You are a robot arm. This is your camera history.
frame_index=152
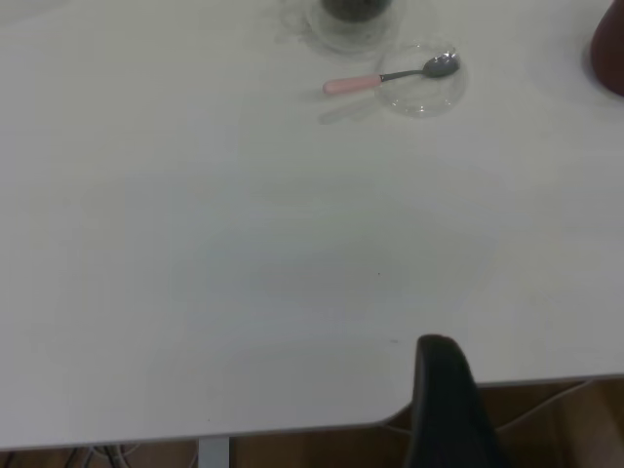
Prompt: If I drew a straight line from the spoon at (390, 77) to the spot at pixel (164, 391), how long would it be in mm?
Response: 355

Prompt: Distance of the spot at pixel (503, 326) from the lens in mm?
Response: 479

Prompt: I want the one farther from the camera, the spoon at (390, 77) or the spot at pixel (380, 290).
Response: spoon at (390, 77)

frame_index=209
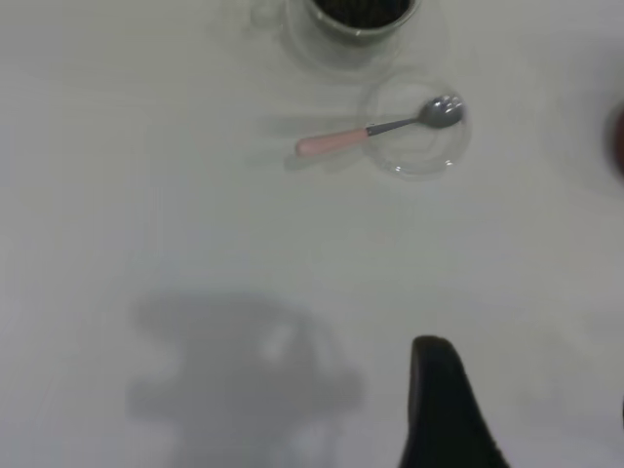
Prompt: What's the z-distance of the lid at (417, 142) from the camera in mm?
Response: 480

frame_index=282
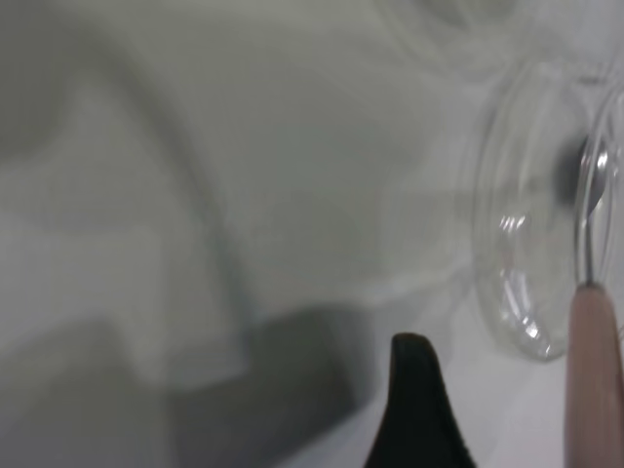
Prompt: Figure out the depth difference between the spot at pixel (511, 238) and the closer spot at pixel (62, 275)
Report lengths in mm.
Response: 100

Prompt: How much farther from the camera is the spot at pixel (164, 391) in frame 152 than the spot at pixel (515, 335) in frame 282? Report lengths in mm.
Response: 277

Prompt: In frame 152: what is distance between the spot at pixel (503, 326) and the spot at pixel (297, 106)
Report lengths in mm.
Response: 277

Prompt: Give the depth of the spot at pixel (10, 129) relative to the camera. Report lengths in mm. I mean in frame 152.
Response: 578

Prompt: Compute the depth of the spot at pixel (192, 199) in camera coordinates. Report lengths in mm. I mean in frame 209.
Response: 456

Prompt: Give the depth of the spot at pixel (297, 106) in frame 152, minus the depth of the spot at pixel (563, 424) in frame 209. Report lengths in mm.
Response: 117

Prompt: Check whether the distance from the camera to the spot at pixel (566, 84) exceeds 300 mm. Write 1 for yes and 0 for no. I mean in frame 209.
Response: 1

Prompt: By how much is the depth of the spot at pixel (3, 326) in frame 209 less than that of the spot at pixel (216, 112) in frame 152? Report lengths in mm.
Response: 150

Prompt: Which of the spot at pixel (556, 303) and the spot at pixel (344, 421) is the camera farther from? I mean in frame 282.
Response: spot at pixel (556, 303)

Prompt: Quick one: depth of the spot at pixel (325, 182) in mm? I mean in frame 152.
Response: 540

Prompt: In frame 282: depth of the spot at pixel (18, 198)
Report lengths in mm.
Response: 77

